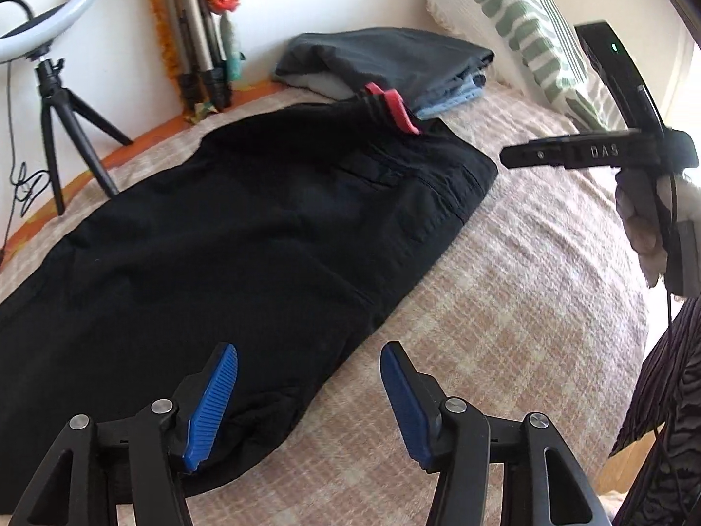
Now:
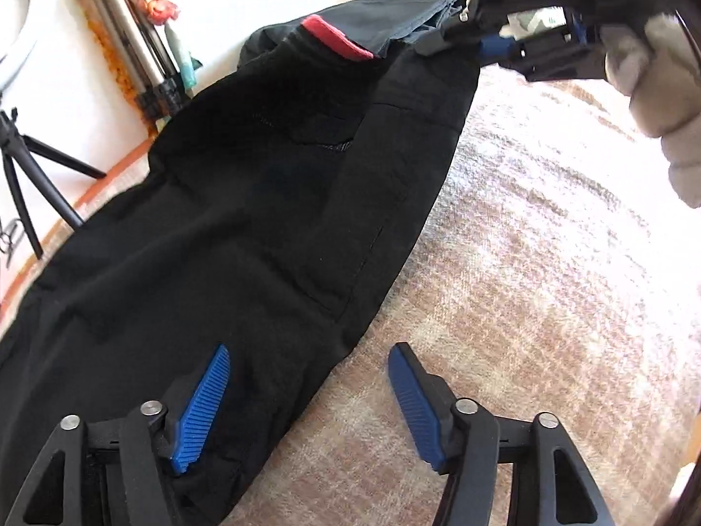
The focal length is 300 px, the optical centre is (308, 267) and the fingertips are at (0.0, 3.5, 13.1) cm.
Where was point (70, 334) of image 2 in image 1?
[106, 291]
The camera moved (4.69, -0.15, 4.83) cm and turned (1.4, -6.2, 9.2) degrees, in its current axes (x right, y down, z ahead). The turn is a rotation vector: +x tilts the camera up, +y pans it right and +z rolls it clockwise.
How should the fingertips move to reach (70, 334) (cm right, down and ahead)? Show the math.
Same point in image 1: (106, 291)
Lens distortion: too large to triangulate
Depth ≈ 16.6 cm
Right of the camera ≈ -17.7 cm
Down from the camera ≈ 4.9 cm
From the fingertips = (right, down, depth) − fingertips = (-17.7, 4.9, 16.6) − (0.0, 3.5, 13.1) = (-17.7, 1.4, 3.5) cm
Between the fingers? no
